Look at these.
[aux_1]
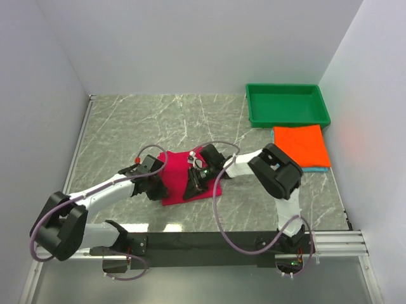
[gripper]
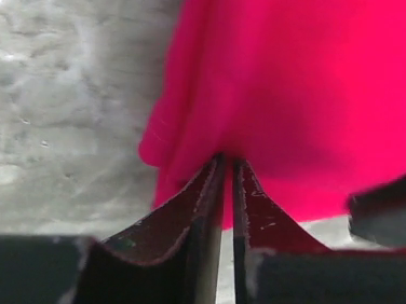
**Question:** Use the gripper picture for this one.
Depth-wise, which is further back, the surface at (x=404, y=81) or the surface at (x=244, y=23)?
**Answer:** the surface at (x=404, y=81)

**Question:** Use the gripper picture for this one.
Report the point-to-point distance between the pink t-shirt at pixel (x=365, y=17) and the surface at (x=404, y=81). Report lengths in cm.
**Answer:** 3.3 centimetres

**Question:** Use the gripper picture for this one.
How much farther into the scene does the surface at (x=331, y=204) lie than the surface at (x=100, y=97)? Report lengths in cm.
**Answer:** 5.2 centimetres

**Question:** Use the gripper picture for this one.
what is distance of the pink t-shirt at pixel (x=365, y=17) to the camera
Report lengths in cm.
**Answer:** 12.5 centimetres

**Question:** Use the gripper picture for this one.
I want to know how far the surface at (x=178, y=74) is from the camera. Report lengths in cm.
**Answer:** 12.9 centimetres

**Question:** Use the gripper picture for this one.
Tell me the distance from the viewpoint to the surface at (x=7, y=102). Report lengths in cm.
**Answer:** 12.4 centimetres

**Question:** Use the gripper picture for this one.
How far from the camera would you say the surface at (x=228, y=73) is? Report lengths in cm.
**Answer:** 12.7 centimetres

